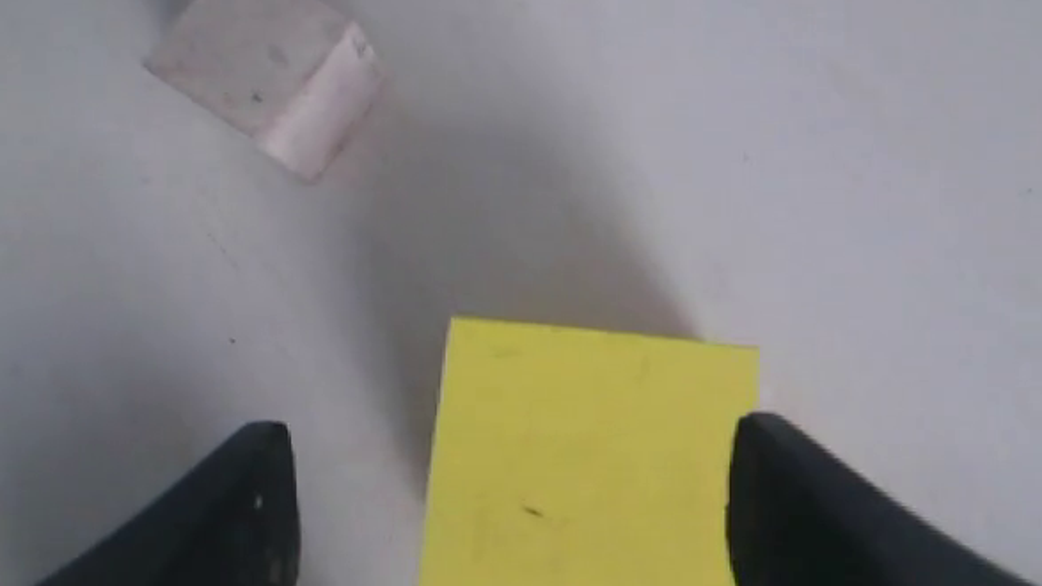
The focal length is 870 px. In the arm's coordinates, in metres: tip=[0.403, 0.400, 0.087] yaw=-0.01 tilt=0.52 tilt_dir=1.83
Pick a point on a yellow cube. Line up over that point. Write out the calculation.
Yellow cube: at (586, 494)
Spot straight below the gripper: (542, 450)
Offset right in the image ≈ 0.009 m
Offset up in the image ≈ -0.008 m
Image right, in the arm's axes = (cos(yaw), sin(yaw)) = (cos(-0.01), sin(-0.01)) = (1.000, -0.010)
Image up, in the arm's axes = (-sin(yaw), cos(yaw)) = (0.010, 1.000)
Move = offset right × image right + offset up × image up = 0.009 × (1.000, -0.010) + (-0.008) × (0.010, 1.000) = (0.009, -0.008) m
Target = tip + move = (0.403, 0.400) + (0.009, -0.008) = (0.412, 0.392) m
Length of the move = √(0.009² + (-0.008)²) = 0.012 m
Lined up before the move (within 0.02 m)? 0.012 < 0.02, so yes
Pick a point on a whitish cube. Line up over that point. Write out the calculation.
Whitish cube: at (265, 63)
Spot straight below the gripper: (542, 450)
Offset right in the image ≈ -0.074 m
Offset up in the image ≈ 0.091 m
Image right, in the arm's axes = (cos(yaw), sin(yaw)) = (cos(-0.01), sin(-0.01)) = (1.000, -0.010)
Image up, in the arm's axes = (-sin(yaw), cos(yaw)) = (0.010, 1.000)
Move = offset right × image right + offset up × image up = -0.074 × (1.000, -0.010) + 0.091 × (0.010, 1.000) = (-0.073, 0.092) m
Target = tip + move = (0.403, 0.400) + (-0.073, 0.092) = (0.330, 0.492) m
Length of the move = √((-0.073)² + 0.092²) = 0.117 m
Lined up before the move (within 0.02 m)? 0.117 ≥ 0.02, so no
